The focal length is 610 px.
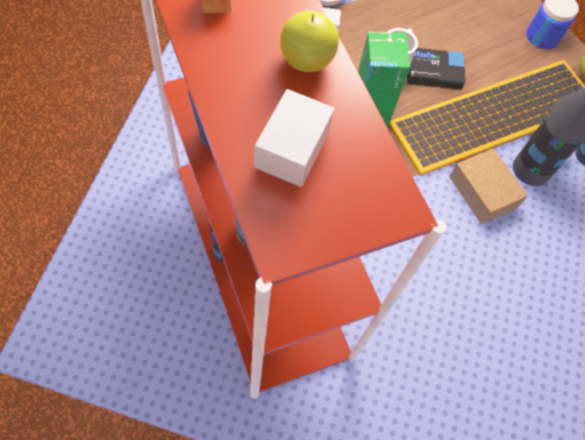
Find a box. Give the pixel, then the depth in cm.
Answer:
(384, 70), 103.1 cm

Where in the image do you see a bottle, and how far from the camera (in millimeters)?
(564, 128), 1024 millimeters

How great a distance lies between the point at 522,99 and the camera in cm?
125.2

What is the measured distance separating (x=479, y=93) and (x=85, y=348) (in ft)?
2.942

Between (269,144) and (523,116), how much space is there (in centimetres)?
85.9

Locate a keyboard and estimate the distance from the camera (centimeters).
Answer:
(483, 118), 122.4 centimeters

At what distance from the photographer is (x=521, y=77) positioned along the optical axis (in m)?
1.282

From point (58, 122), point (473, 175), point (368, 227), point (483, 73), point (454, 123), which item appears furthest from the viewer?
point (58, 122)

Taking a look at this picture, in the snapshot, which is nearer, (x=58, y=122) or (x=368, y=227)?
(x=368, y=227)

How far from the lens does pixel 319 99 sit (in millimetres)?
612

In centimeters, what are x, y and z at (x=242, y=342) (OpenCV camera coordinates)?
(-8.1, 20.0, 99.6)

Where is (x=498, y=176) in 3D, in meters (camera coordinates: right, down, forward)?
(0.379, -0.080, 1.125)

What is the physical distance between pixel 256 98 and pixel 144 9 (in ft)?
0.879

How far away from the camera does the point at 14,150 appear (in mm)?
2159

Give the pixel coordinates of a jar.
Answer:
[551, 21]

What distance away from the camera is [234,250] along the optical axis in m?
0.800

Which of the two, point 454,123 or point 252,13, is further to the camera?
point 454,123

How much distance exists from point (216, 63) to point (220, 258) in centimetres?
47.3

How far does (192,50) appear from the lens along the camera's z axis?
62.9 centimetres

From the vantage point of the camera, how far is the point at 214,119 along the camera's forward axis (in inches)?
23.34

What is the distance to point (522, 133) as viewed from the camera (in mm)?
1217
